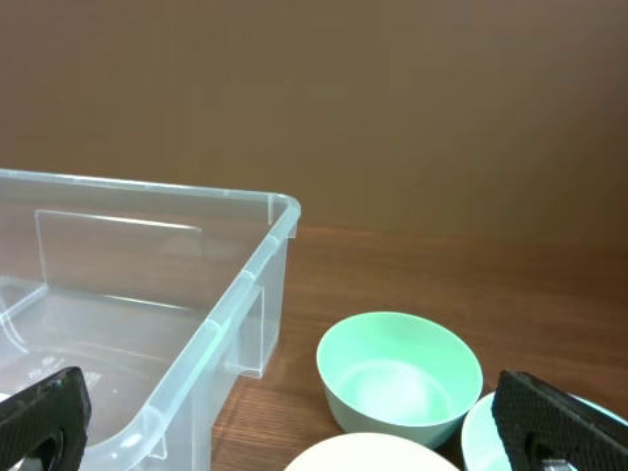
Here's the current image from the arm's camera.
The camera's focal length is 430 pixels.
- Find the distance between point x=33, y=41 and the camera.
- 0.573m.
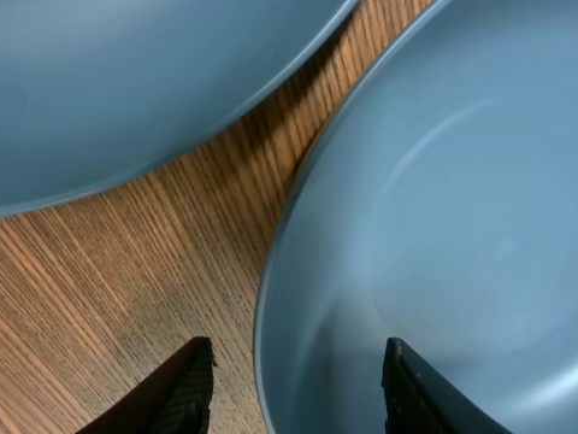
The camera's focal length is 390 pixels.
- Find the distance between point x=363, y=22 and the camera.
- 0.116m.
